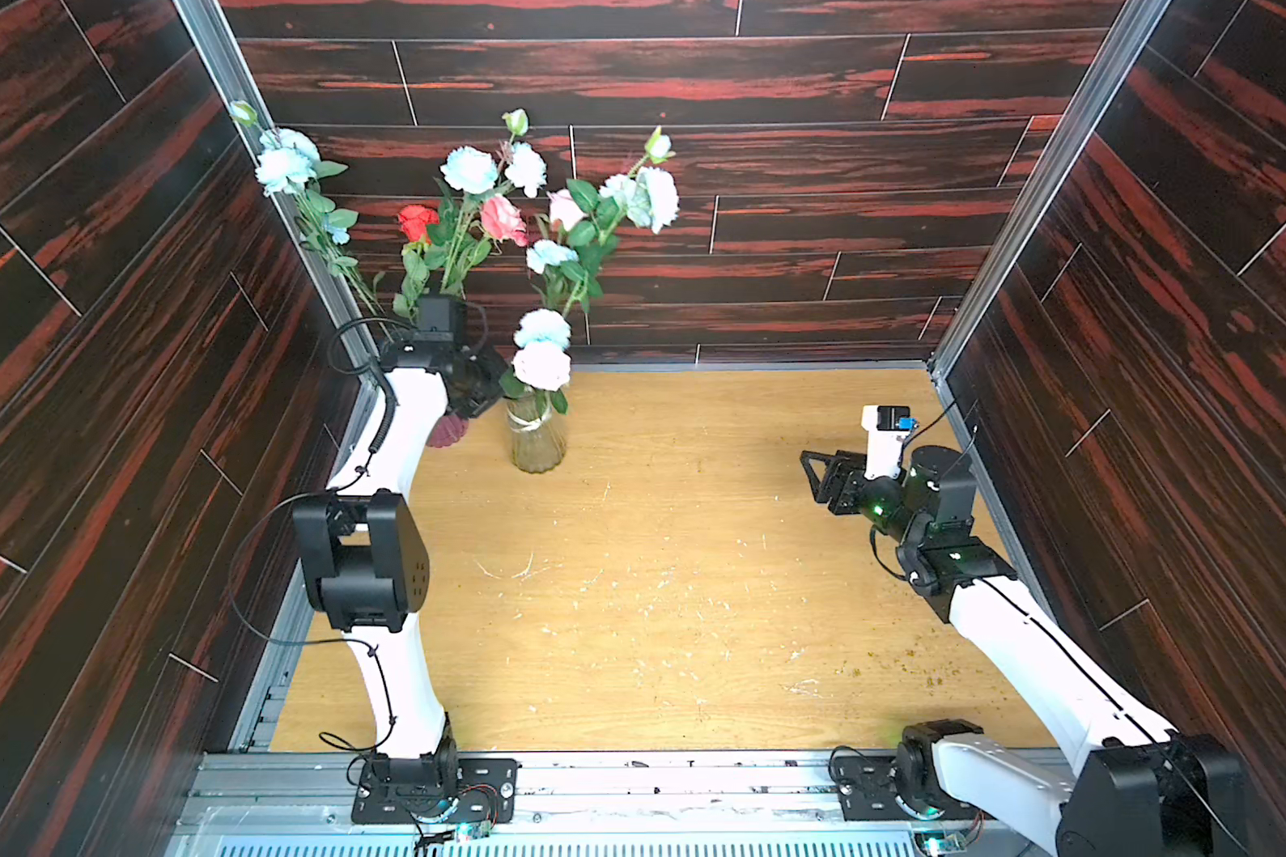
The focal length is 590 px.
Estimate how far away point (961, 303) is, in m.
1.130
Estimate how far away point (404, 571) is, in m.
0.524
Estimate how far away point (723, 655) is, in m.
0.864
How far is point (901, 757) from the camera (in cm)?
68.6
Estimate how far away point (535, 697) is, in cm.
82.9
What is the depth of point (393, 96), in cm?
83.9
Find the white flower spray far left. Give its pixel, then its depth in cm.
(287, 161), 80.7 cm
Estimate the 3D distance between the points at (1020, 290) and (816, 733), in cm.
79.4
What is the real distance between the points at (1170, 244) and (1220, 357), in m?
0.157
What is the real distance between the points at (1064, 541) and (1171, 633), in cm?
20.3
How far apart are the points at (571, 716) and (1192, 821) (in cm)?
62.8
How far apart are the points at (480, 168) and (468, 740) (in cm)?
78.1
